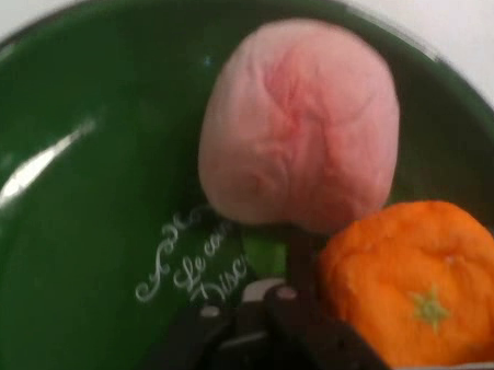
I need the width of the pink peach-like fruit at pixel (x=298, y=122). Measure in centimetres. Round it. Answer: Maybe 6 centimetres.
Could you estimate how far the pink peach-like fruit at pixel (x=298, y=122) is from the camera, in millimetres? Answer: About 195 millimetres.
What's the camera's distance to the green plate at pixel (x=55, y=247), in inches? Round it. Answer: Depth: 9 inches.
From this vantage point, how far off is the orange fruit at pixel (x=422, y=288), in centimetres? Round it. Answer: Looks like 15 centimetres.
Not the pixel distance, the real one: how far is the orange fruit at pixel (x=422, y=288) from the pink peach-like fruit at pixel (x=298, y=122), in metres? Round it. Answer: I get 0.07 metres.
